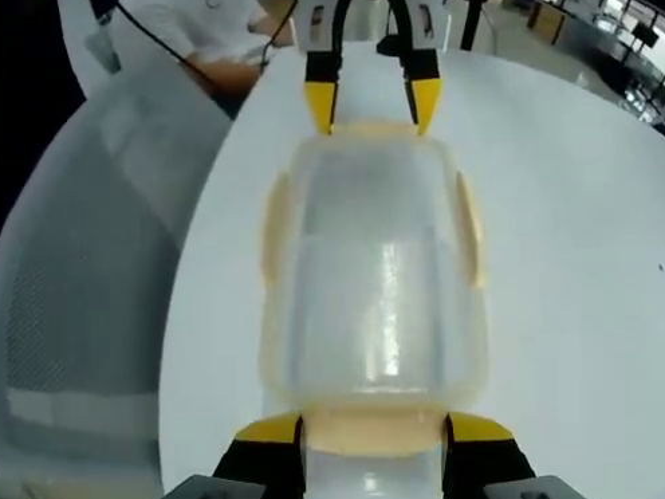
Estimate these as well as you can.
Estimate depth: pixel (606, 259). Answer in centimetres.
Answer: 20.3 cm
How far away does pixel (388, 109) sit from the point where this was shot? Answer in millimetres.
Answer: 325 mm
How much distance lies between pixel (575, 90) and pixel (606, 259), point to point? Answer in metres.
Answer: 0.512 m
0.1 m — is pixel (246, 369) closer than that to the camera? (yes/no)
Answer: No
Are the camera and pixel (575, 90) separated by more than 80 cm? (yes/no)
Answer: No
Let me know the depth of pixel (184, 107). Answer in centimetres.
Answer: 29.5 cm
